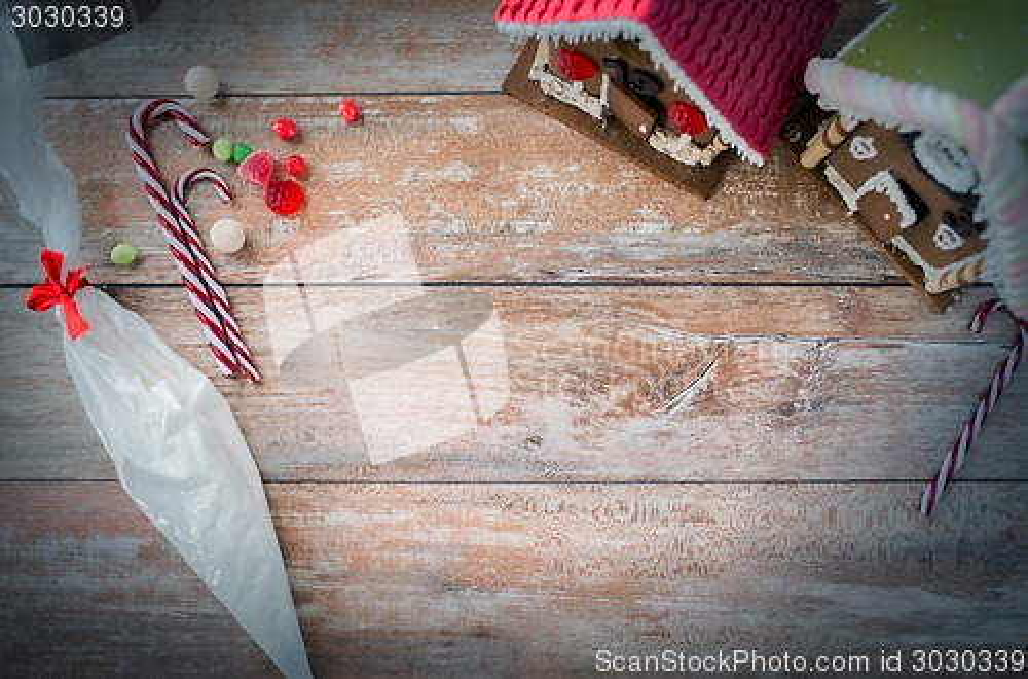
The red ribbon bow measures 3 centimetres across.
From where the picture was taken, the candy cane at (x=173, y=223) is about 72 centimetres away.
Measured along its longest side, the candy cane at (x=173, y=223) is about 14 centimetres.
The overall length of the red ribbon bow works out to 5 centimetres.
